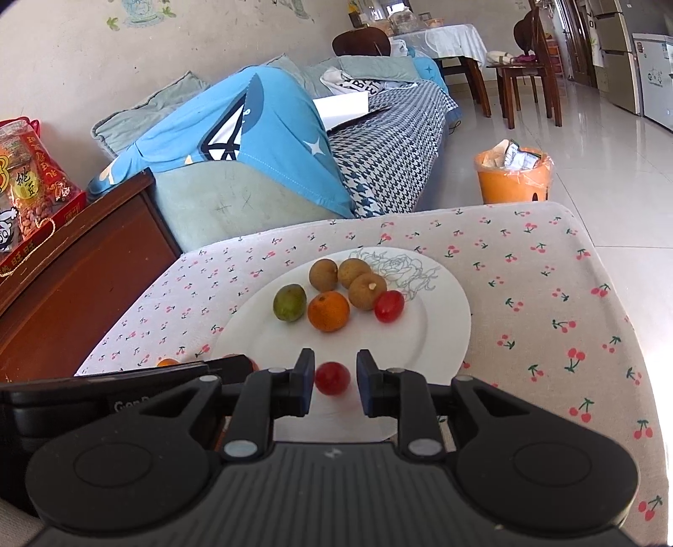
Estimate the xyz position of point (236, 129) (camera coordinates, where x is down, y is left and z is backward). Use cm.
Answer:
(-18.9, 11.7, -34.2)

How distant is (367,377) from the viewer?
0.339 ft

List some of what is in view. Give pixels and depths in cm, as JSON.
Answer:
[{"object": "white plate", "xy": [442, 328], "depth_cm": 19.3}]

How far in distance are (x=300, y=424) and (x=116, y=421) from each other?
134mm

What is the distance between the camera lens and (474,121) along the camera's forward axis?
187.9 cm

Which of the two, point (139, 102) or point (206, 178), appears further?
point (139, 102)

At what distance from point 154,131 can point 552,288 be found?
537mm

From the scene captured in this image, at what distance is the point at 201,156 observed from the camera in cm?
38.2

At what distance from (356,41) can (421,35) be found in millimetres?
566

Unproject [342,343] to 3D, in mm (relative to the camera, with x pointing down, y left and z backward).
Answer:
(44, -8, -225)

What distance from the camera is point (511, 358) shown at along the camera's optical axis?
0.166 metres

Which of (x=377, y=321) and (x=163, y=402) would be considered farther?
(x=377, y=321)

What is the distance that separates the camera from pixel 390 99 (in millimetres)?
1152

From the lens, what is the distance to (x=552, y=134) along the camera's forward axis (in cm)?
132.8

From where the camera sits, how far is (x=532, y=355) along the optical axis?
16.1cm

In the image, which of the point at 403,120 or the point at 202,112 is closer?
the point at 202,112

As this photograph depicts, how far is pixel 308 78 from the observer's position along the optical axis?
1.291 metres

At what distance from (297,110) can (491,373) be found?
0.331 m
